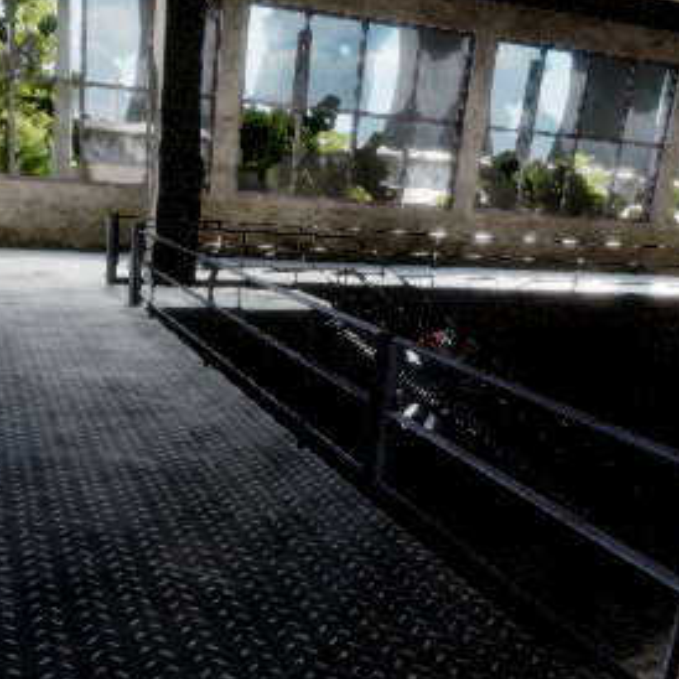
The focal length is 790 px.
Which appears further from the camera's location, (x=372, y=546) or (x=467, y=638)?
(x=372, y=546)

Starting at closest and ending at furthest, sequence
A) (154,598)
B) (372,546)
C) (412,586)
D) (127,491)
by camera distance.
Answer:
1. (154,598)
2. (412,586)
3. (372,546)
4. (127,491)

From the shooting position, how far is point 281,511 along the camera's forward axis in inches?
113

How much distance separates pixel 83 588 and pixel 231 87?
10.3 metres

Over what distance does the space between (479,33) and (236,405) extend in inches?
410

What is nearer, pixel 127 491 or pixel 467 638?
pixel 467 638

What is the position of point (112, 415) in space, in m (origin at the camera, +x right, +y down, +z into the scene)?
(-1.14, 0.38, 3.79)

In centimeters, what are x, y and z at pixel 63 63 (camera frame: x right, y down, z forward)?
(-516, -502, 1451)

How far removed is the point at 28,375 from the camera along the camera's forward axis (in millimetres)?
4333

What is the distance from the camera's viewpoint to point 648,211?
601 inches

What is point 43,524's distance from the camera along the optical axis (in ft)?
8.28

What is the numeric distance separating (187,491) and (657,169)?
553 inches

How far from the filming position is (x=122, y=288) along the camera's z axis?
7930 millimetres

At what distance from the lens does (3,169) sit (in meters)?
24.6

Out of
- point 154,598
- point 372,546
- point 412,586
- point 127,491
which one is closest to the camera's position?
point 154,598

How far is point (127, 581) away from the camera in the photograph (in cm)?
223

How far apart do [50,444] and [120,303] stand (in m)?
3.91

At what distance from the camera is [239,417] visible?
3.98 meters

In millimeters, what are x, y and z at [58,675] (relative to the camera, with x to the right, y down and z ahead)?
(-675, 804, 1757)

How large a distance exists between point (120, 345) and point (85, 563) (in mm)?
3187

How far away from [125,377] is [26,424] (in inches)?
41.2

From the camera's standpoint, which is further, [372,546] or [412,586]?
[372,546]

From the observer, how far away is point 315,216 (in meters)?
12.4
